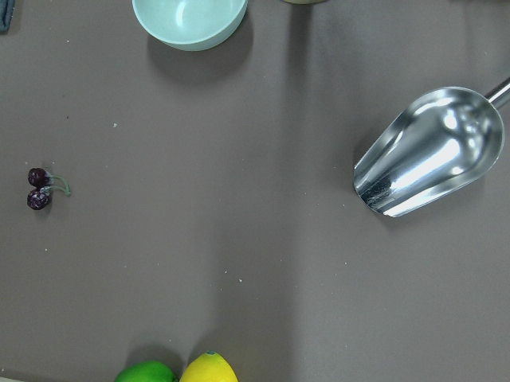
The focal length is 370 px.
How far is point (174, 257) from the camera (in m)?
0.431
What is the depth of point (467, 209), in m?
0.385
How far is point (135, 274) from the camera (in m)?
0.436
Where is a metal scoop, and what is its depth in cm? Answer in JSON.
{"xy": [443, 142], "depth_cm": 37.2}
